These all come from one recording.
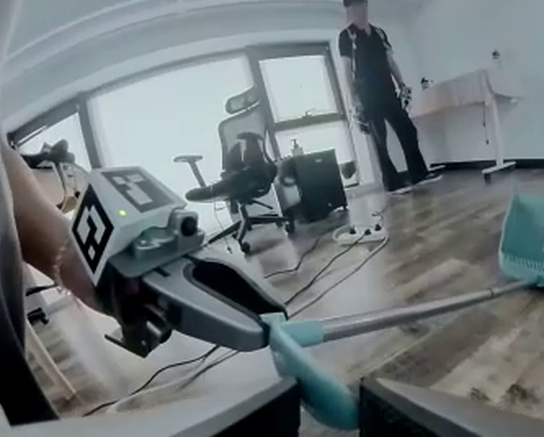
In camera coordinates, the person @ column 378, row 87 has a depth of 1.93 m.
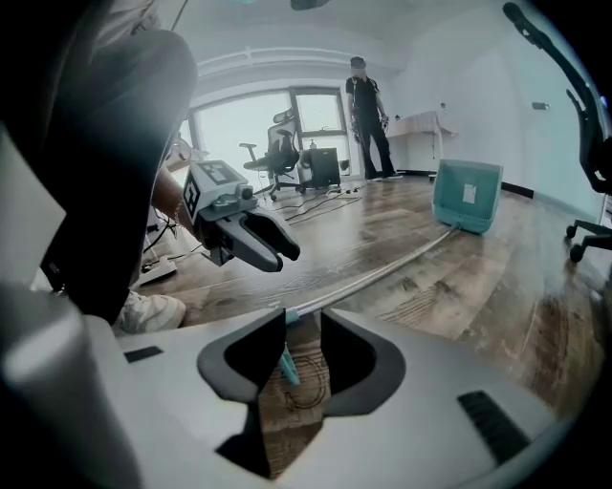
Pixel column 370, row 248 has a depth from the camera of 0.36 m.
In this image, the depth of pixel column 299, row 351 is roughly 0.17 m.
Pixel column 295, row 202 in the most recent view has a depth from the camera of 1.13 m.
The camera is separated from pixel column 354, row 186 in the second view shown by 1.52 m.
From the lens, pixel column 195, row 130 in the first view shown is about 2.64 m away.
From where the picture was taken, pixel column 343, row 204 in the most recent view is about 0.84 m away.
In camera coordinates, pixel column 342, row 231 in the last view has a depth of 0.50 m.
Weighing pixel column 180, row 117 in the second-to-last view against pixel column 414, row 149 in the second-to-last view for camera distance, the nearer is pixel column 414, row 149 in the second-to-last view.
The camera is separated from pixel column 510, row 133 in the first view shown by 1.70 m.
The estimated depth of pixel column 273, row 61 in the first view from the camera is 2.66 m.
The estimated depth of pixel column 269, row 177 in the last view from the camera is 1.67 m.
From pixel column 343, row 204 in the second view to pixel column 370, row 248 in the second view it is 0.54 m.
